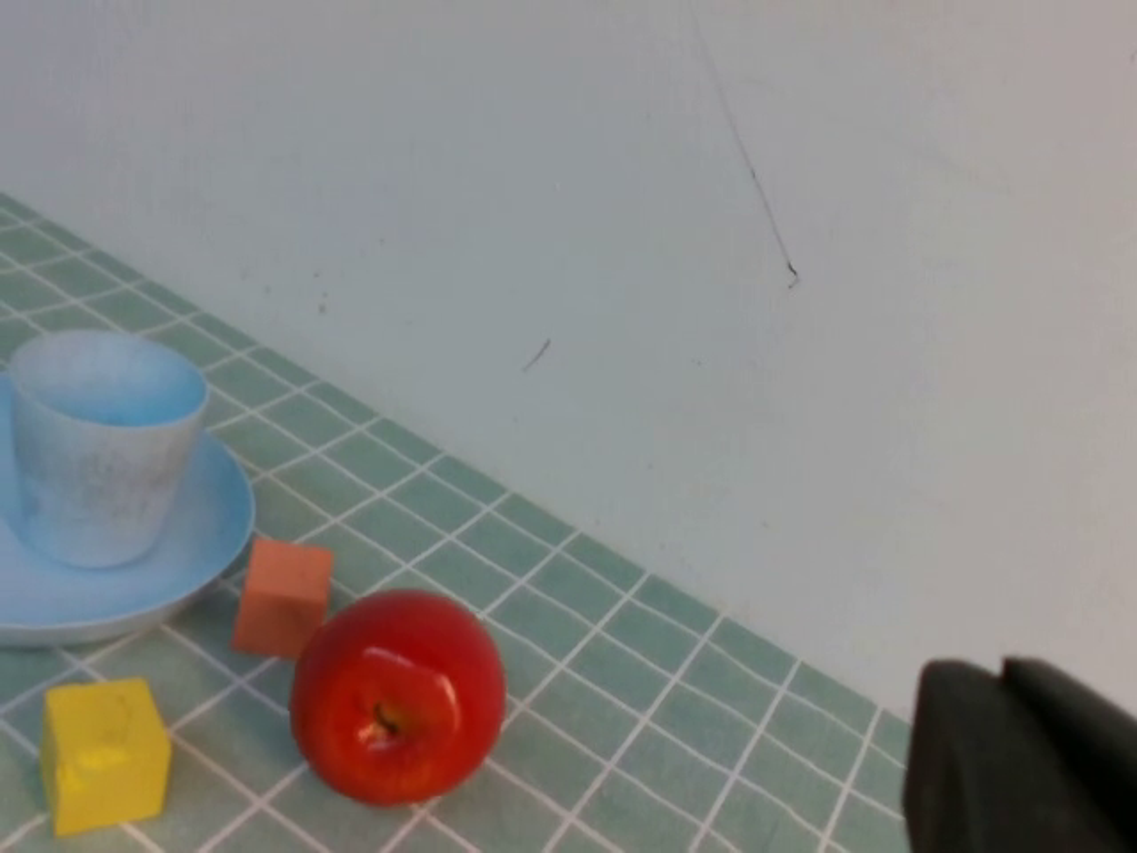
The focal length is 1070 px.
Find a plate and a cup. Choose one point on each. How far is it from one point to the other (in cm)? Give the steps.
Plate: at (54, 603), depth ≈ 43.4 cm
Cup: at (109, 404), depth ≈ 46.0 cm
Gap in the image plane ≈ 8.1 cm
Depth gap = 46.0 - 43.4 = 2.6 cm
Distance = sqrt(gap in the image plane^2 + depth gap^2) = sqrt(8.1^2 + 2.6^2) = 8.5 cm
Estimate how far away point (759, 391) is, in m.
0.512
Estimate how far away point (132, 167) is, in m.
0.646
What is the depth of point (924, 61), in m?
0.427
